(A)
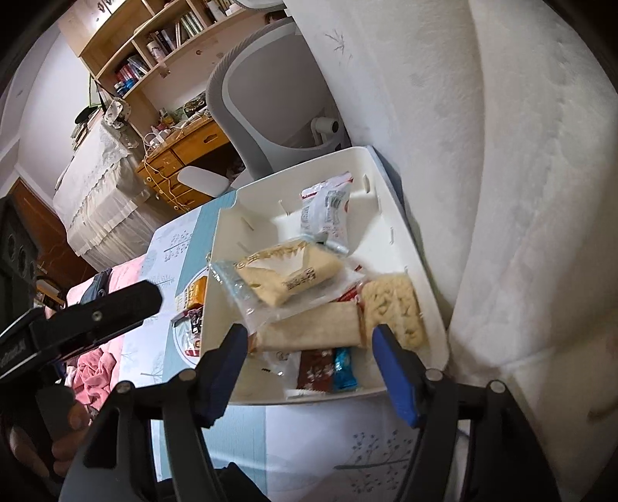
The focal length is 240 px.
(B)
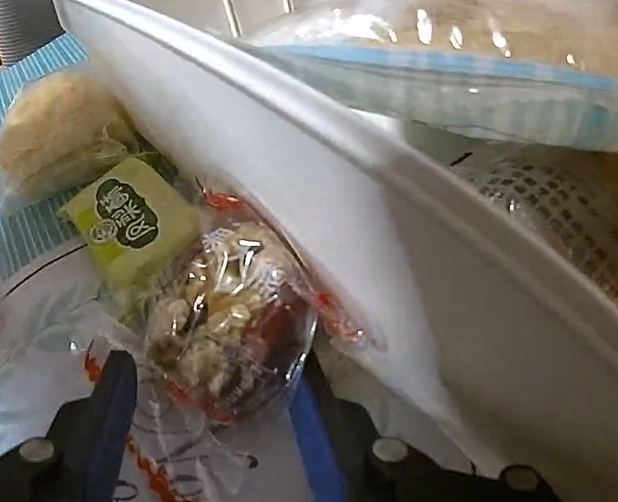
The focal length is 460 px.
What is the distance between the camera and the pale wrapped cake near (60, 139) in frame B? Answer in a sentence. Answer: The camera's distance to the pale wrapped cake near (60, 139) in frame B comes out to 164 mm.
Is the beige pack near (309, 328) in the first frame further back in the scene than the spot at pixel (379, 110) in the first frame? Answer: nope
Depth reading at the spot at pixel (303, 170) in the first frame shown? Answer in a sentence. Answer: The camera's distance to the spot at pixel (303, 170) in the first frame shown comes out to 348 mm.
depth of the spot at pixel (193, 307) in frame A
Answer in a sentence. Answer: The photo places the spot at pixel (193, 307) in frame A at a depth of 348 mm.
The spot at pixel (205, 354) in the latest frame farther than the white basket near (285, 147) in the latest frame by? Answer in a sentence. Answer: Measured from the camera, the spot at pixel (205, 354) in the latest frame sits behind the white basket near (285, 147) in the latest frame by 30 mm.
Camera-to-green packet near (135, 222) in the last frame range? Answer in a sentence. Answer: Measured from the camera, the green packet near (135, 222) in the last frame is 154 mm away.
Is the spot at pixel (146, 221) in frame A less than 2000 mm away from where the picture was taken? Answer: yep
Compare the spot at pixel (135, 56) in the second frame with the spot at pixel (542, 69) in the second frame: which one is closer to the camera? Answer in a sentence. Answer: Weighing the spot at pixel (135, 56) in the second frame against the spot at pixel (542, 69) in the second frame for camera distance, the nearer is the spot at pixel (542, 69) in the second frame.
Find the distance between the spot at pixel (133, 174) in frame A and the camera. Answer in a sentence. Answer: The z-distance from the camera to the spot at pixel (133, 174) in frame A is 1173 mm.
